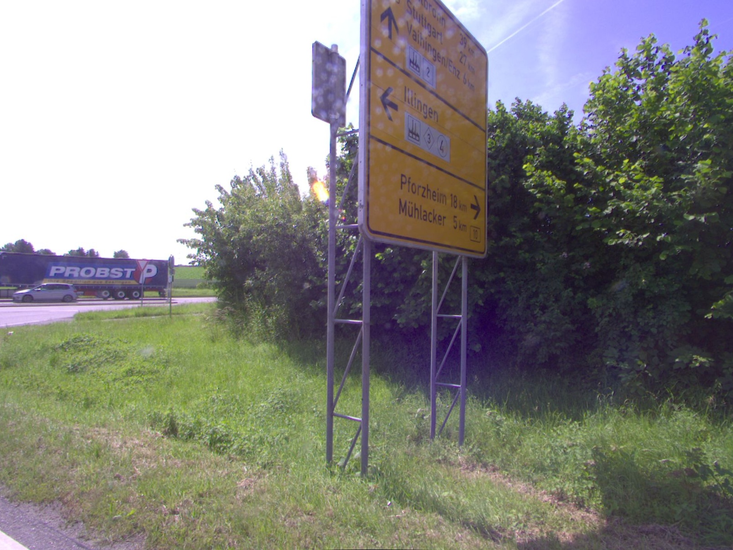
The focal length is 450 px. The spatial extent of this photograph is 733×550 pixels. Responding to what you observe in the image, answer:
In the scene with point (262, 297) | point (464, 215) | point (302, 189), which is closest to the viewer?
point (464, 215)

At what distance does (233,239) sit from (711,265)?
38.3 feet

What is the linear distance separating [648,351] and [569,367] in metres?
1.09

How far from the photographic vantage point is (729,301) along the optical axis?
19.3 ft

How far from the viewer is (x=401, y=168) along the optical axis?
161 inches

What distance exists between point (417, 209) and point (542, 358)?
12.4 ft

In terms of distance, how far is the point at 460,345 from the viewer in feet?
26.7

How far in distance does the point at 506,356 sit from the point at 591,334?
1397mm

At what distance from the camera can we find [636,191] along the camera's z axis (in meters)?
6.45

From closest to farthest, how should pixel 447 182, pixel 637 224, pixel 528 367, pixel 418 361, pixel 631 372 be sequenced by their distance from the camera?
1. pixel 447 182
2. pixel 631 372
3. pixel 637 224
4. pixel 528 367
5. pixel 418 361

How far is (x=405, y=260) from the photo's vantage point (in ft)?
25.6

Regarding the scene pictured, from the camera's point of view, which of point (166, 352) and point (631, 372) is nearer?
point (631, 372)

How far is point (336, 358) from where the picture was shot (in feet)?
30.4

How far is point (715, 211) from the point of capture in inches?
241

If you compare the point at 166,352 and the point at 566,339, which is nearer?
the point at 566,339

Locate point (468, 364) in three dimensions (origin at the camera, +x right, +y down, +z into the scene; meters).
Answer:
(1.83, 1.54, 7.96)

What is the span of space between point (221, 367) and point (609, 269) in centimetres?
732

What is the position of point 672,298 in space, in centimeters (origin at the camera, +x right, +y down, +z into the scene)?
(431, 32, 626)

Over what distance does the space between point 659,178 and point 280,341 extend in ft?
27.9

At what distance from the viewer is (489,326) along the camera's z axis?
9027 mm

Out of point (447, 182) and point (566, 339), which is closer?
point (447, 182)

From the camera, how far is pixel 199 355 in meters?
10.00

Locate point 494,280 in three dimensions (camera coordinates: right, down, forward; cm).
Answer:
(216, 9, 756)
